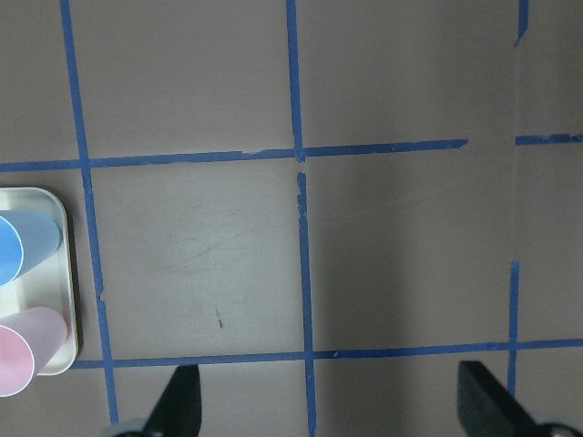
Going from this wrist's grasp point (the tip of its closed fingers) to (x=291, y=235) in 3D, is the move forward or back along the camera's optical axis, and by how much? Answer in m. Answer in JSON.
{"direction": "forward", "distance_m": 0.318}

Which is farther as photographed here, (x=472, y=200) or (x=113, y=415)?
(x=113, y=415)

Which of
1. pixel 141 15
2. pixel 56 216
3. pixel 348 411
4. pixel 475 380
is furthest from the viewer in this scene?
pixel 348 411

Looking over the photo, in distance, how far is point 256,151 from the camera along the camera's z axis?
46.4 cm

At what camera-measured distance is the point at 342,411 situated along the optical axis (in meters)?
0.511

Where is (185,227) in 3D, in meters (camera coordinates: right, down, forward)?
(-0.125, 0.011, 0.478)

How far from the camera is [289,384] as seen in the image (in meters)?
0.506

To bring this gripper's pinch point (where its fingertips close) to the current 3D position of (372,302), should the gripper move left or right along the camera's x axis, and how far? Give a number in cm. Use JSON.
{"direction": "right", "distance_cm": 7.7}

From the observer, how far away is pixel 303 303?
1.609ft

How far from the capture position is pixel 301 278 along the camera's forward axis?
0.486 meters

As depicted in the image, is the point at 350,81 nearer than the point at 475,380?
No

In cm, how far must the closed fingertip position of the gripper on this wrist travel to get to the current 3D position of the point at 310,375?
36.8

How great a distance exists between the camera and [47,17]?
443 mm

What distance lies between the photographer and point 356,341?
0.497 m

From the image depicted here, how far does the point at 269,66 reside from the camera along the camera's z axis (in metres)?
0.450

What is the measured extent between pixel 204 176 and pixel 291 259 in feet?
0.445

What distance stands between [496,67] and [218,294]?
395 mm

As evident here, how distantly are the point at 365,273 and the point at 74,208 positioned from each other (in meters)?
0.339

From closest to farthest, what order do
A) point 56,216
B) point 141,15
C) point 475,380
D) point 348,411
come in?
point 475,380 → point 141,15 → point 56,216 → point 348,411

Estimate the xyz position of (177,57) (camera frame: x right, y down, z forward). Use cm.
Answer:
(-12.6, -17.1, 44.9)

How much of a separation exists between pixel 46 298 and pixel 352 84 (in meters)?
0.423

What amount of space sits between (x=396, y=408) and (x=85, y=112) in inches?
19.53

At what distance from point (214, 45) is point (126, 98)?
0.112 meters

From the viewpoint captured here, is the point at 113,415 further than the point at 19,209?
Yes

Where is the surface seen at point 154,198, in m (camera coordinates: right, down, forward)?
(-0.158, -0.021, 0.473)

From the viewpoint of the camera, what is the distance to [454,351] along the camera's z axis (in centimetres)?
49.7

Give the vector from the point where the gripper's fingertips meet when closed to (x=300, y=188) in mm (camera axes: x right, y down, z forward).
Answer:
(-7, -91, 310)
